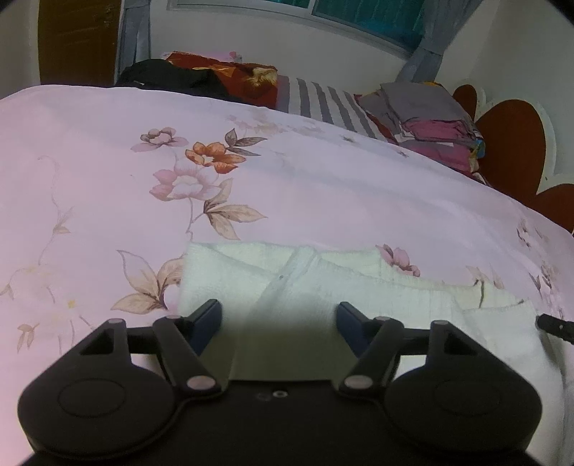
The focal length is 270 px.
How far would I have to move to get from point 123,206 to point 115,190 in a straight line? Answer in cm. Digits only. 2.2
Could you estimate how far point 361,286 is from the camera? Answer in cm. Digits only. 17.7
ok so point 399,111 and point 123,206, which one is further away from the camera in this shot point 399,111
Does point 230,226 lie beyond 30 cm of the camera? No.
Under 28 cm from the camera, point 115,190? Yes.
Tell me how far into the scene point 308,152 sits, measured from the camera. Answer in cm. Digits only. 29.3
